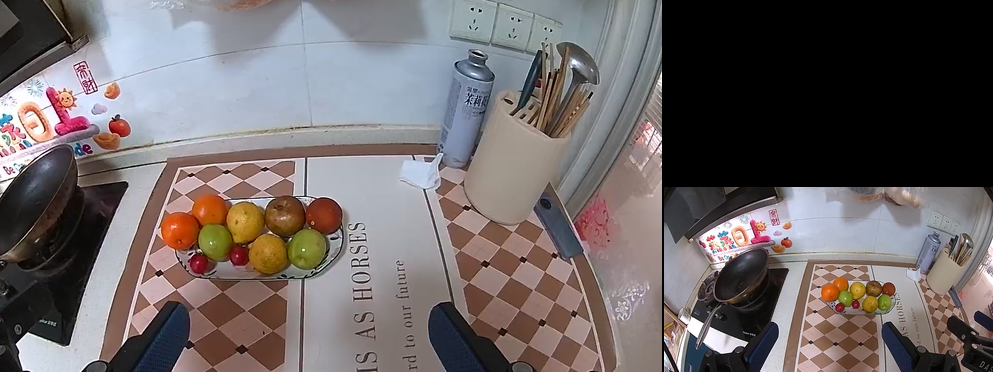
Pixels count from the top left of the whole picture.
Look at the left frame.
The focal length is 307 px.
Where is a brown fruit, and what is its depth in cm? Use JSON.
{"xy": [284, 215], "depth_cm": 45.8}
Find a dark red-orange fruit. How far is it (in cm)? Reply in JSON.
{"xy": [324, 214], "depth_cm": 44.9}
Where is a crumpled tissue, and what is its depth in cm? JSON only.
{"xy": [422, 172], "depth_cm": 56.4}
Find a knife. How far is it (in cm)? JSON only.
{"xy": [560, 229], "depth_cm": 45.4}
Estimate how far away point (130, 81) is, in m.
0.51
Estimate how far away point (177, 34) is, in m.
0.44
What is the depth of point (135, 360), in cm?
7.1
